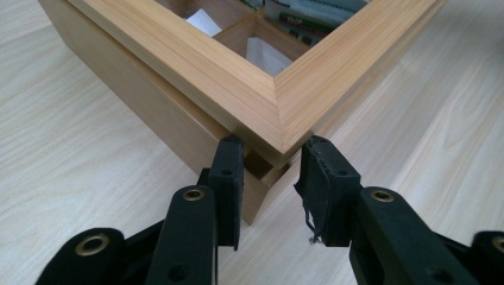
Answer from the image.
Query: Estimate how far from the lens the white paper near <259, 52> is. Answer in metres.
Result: 0.171 metres
